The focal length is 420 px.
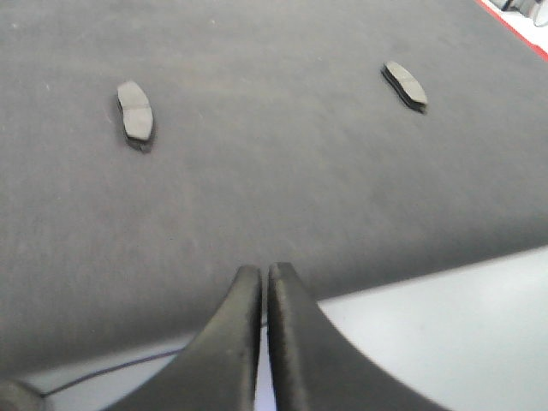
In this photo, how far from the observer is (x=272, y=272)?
108 millimetres

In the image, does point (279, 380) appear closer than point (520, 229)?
Yes

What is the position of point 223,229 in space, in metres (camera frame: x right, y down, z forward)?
(-0.041, 0.043, 0.433)

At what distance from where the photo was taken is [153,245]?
407 millimetres

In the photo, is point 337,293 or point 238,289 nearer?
point 238,289

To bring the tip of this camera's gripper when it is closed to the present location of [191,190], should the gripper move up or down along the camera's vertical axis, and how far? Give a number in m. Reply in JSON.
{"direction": "up", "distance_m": 0.026}

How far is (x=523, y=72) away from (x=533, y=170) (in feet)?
0.878

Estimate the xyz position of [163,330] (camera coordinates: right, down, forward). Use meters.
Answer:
(-0.089, 0.128, 0.377)

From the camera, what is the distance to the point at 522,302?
130.0 centimetres

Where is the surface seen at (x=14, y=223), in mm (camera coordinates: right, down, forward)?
(-232, 34, 394)

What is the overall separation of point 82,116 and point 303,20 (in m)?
0.425

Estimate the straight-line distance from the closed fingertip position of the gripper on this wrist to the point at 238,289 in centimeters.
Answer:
2.2

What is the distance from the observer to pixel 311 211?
46.8 cm

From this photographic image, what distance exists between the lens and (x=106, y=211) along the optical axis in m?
0.420

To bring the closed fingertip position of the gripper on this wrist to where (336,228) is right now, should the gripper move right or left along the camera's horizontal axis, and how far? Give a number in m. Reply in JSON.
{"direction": "right", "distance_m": 0.079}

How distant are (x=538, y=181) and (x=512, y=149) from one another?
0.060 metres

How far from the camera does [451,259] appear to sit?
48.7cm

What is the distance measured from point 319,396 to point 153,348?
353 millimetres

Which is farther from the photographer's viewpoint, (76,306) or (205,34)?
(205,34)

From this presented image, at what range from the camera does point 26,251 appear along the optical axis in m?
0.380

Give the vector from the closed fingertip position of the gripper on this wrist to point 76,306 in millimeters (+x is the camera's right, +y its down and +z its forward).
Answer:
(-160, 72, 241)

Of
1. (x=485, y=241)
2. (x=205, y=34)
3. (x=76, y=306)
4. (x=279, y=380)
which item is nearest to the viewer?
(x=279, y=380)

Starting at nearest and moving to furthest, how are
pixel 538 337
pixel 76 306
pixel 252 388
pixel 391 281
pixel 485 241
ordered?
pixel 252 388
pixel 76 306
pixel 391 281
pixel 485 241
pixel 538 337

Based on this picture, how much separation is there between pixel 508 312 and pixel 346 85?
3.370 ft

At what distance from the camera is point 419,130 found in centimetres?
59.4

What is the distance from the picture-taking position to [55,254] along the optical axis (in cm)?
38.3

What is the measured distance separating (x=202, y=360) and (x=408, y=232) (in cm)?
44.6
